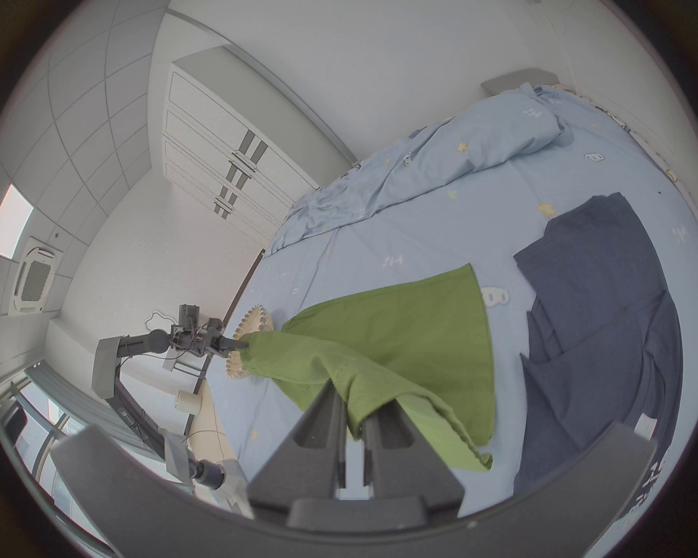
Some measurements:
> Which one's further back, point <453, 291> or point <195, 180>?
Point <195, 180>.
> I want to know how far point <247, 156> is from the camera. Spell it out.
One hundred sixteen centimetres.
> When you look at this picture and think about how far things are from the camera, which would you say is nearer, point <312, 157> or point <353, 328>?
Point <353, 328>.
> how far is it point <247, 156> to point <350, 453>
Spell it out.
One hundred seventy centimetres.
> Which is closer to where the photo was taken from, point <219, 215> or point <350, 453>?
Point <350, 453>.
